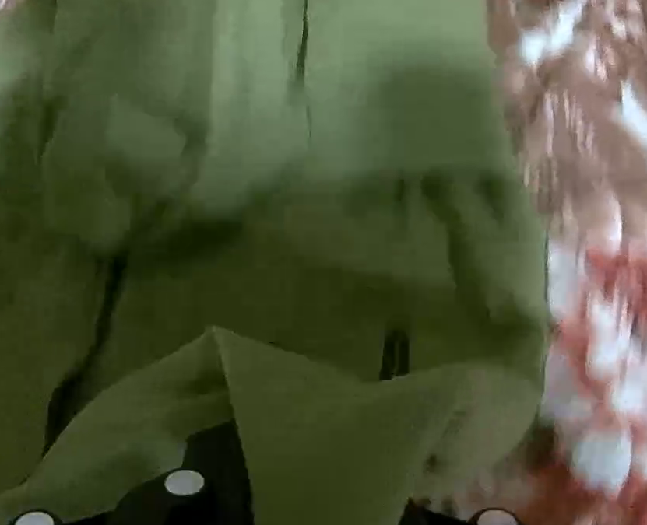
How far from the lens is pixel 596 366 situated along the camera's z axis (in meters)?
0.276

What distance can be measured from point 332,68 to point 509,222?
0.188m

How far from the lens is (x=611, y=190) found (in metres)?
0.310

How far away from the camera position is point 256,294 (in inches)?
12.91

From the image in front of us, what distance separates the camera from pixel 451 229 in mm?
312

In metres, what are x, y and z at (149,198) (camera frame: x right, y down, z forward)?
(-0.136, -0.051, 0.357)

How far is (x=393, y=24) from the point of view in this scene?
1.206 feet

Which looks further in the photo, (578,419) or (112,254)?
(112,254)

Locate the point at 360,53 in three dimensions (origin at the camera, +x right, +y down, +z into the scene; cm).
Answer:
(3.3, -17.2, 36.8)

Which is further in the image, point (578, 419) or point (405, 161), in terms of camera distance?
point (405, 161)

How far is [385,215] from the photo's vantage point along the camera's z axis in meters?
0.327

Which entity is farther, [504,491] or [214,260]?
[214,260]

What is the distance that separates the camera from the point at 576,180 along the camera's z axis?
31.8 cm

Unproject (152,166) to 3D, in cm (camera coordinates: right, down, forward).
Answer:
(-13.8, -8.0, 36.8)

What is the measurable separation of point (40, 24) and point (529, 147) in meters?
0.556

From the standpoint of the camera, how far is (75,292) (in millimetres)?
361

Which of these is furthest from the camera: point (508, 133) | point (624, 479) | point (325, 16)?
point (325, 16)

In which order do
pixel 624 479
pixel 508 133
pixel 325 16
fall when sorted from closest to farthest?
pixel 624 479
pixel 508 133
pixel 325 16

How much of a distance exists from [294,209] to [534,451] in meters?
0.234

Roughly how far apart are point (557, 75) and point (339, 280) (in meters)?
0.251

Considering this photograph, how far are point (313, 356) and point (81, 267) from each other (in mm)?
214

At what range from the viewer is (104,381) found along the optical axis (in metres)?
0.326

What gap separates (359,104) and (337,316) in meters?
0.163
